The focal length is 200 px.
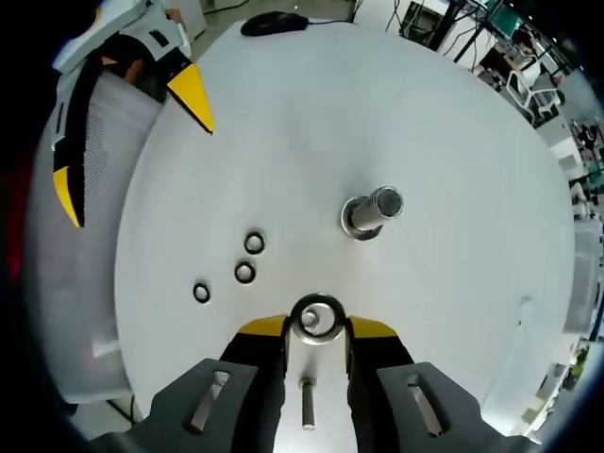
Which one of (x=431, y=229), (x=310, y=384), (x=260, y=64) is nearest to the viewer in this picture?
(x=310, y=384)

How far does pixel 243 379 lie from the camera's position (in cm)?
5.3

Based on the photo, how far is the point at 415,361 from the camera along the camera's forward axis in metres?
0.147

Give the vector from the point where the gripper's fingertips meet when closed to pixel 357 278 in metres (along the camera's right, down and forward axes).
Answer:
(0.035, -0.023, 0.031)

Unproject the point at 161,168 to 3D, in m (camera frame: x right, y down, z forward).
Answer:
(-0.158, -0.067, 0.166)

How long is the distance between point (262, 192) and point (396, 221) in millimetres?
118

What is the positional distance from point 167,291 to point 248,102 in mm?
209

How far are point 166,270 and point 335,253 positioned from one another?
157 mm

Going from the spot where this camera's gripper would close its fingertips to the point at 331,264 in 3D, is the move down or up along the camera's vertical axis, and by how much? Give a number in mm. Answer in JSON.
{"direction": "up", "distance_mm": 35}

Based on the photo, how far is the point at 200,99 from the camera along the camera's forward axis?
88mm

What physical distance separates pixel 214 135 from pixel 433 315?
0.918 feet

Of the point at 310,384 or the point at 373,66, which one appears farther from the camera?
the point at 373,66

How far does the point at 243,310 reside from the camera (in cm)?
15.1

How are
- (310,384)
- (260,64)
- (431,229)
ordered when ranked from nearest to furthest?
(310,384) → (431,229) → (260,64)

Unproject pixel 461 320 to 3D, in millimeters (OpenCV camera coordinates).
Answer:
(163, 96, 153)

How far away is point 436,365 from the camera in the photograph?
14.6 cm

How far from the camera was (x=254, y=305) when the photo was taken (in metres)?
0.151

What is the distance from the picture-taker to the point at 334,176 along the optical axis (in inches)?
6.55

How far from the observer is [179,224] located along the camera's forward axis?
0.159m

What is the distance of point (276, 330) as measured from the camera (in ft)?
0.281

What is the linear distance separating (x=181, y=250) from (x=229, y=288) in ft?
0.191

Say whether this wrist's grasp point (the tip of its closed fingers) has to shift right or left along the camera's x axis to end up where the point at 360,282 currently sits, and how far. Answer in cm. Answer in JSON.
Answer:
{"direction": "right", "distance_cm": 3.9}

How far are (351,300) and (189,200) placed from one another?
0.169m

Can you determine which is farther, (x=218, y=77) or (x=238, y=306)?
(x=218, y=77)

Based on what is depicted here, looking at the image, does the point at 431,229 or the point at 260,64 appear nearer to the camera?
the point at 431,229

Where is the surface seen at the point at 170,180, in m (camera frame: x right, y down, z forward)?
(-0.140, -0.051, 0.164)

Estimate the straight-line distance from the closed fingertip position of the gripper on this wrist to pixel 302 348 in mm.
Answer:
44
